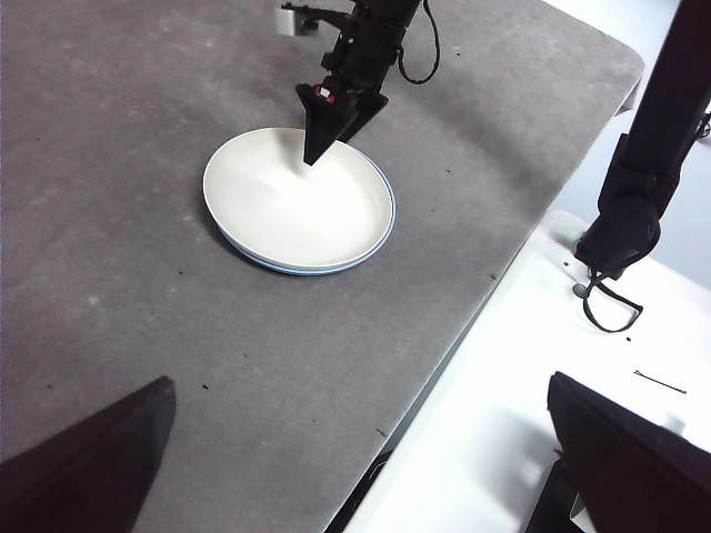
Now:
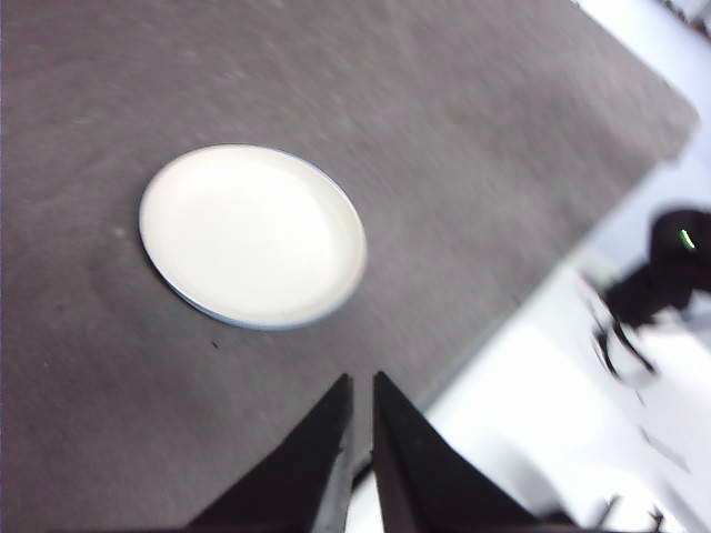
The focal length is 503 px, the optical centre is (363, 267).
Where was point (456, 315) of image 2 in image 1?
[436, 303]
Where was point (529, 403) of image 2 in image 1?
[523, 371]
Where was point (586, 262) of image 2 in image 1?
[556, 222]
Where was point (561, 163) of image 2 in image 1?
[513, 135]
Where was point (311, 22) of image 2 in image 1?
[246, 55]
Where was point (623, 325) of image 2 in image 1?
[602, 277]
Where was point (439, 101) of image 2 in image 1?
hidden
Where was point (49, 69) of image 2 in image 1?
out of view
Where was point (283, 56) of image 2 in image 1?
[225, 92]
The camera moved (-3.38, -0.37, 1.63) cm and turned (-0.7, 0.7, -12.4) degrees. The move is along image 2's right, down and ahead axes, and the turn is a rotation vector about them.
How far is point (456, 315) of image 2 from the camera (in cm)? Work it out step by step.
In image 1: (436, 303)
Lens distortion: small
Without the rotation = (436, 303) rotated by (0.7, -0.7, 12.4) degrees = (421, 311)
Disparity in x = 421 − 456 = -35 px
Pixels from centre = 421 − 363 = 58 px
Depth = (focal length × move right − pixels from centre × move ahead) / disparity = (503 × (-3.38) − 58 × 1.63) / (-35) = (-1700.14 − 94.54) / (-35) = -1794.68 / (-35) = 51.3 cm
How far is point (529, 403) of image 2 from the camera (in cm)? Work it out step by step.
In image 1: (523, 371)
Lens distortion: small
Without the rotation = (523, 371) rotated by (0.7, -0.7, 12.4) degrees = (491, 395)
Disparity in x = 491 − 529 = -38 px
Pixels from centre = 491 − 363 = 128 px
Depth = (focal length × move right − pixels from centre × move ahead) / disparity = (503 × (-3.38) − 128 × 1.63) / (-38) = (-1700.14 − 208.64) / (-38) = -1908.78 / (-38) = 50.2 cm
